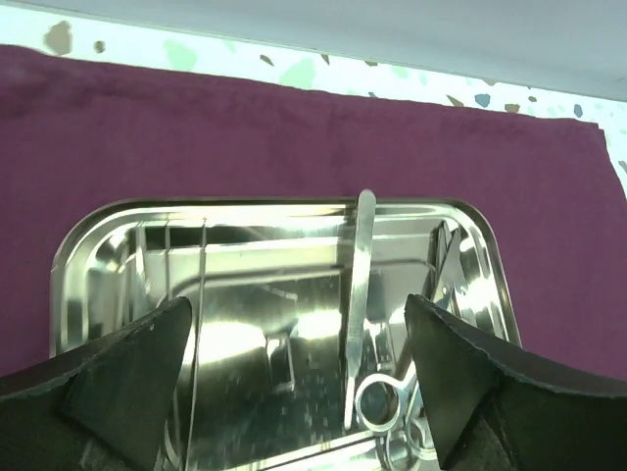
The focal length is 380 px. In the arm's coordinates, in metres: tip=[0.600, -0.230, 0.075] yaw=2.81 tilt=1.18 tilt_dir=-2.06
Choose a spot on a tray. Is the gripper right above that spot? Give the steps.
Tray: pixel (262, 267)
Where the gripper would land: (268, 315)
Gap right in the picture ≈ -0.005 m
Gap up in the picture ≈ 0.024 m
Picture right, in the arm's axes = (cos(yaw), sin(yaw)) = (cos(2.81), sin(2.81)) = (-0.946, 0.326)
Picture up, in the arm's axes = (-sin(yaw), cos(yaw)) = (-0.326, -0.946)
Move = gap right × picture right + gap up × picture up = -0.005 × (-0.946, 0.326) + 0.024 × (-0.326, -0.946) = (-0.003, -0.024) m
New position = tip + move = (0.600, -0.230) + (-0.003, -0.024) = (0.597, -0.254) m
Length of the move = √((-0.003)² + (-0.024)²) = 0.024 m
Lined up (within 0.02 m)? 0.024 ≥ 0.02, so no
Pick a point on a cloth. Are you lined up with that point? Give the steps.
Cloth: pixel (96, 134)
Where the gripper would land: (268, 315)
Gap right in the picture ≈ -0.089 m
Gap up in the picture ≈ 0.081 m
Picture right, in the arm's axes = (cos(yaw), sin(yaw)) = (cos(2.81), sin(2.81)) = (-0.946, 0.326)
Picture up, in the arm's axes = (-sin(yaw), cos(yaw)) = (-0.326, -0.946)
Move = gap right × picture right + gap up × picture up = -0.089 × (-0.946, 0.326) + 0.081 × (-0.326, -0.946) = (0.058, -0.106) m
New position = tip + move = (0.600, -0.230) + (0.058, -0.106) = (0.658, -0.336) m
Length of the move = √(0.058² + (-0.106)²) = 0.121 m
Lined up (within 0.02 m)? 0.121 ≥ 0.02, so no
